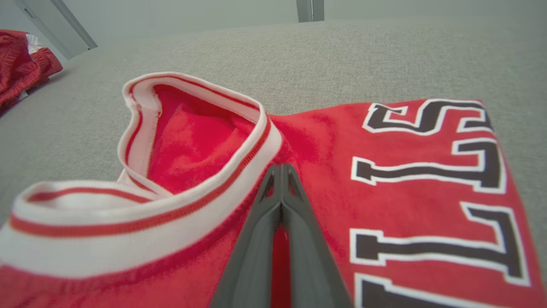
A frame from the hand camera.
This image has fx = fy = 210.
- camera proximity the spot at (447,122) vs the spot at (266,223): spot at (266,223)
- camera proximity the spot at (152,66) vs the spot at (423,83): spot at (423,83)
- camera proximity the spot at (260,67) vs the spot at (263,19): spot at (260,67)
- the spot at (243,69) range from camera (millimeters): 234
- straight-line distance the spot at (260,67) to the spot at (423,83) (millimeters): 152
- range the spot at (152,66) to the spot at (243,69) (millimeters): 150
